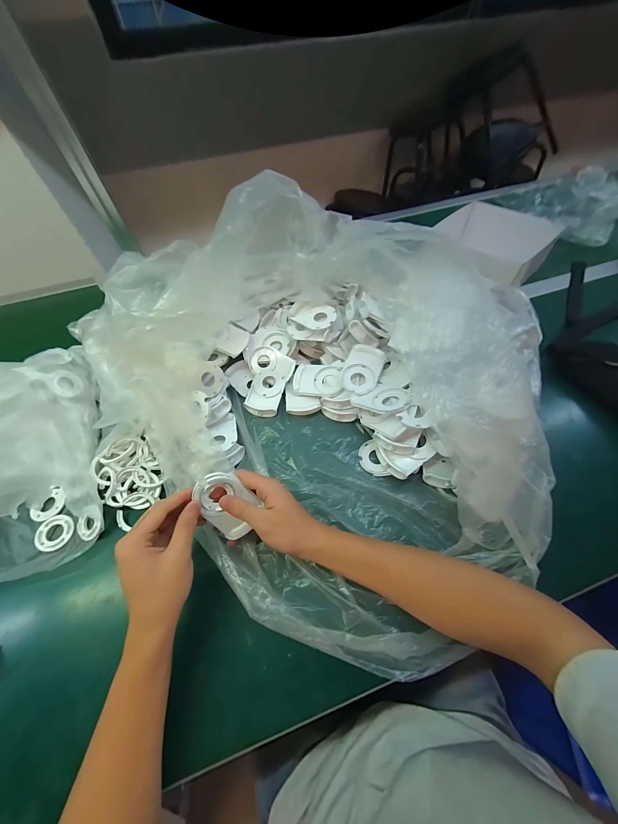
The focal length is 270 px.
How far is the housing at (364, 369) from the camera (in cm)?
42.8
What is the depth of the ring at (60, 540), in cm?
36.8
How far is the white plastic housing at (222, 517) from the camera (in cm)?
32.0
